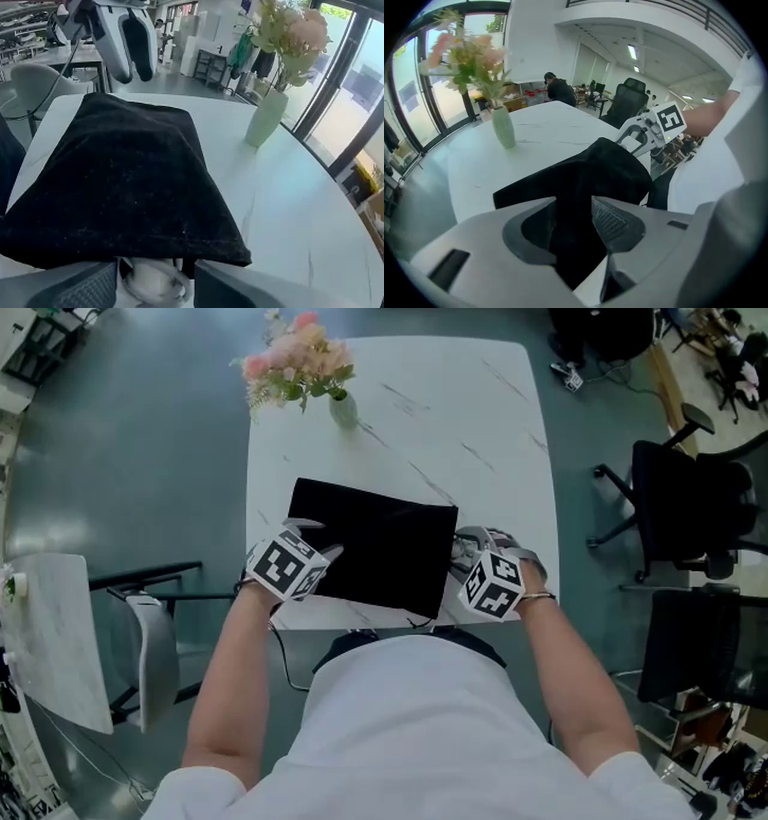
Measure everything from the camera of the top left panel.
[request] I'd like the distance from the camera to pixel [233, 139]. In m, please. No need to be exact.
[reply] 0.37m
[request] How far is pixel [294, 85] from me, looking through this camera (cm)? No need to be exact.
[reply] 30cm
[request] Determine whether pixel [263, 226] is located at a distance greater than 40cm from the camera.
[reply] no
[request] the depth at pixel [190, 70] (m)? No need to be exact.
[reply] 3.98m
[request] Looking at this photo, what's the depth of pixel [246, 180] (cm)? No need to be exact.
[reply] 27cm
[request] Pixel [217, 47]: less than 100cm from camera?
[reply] no
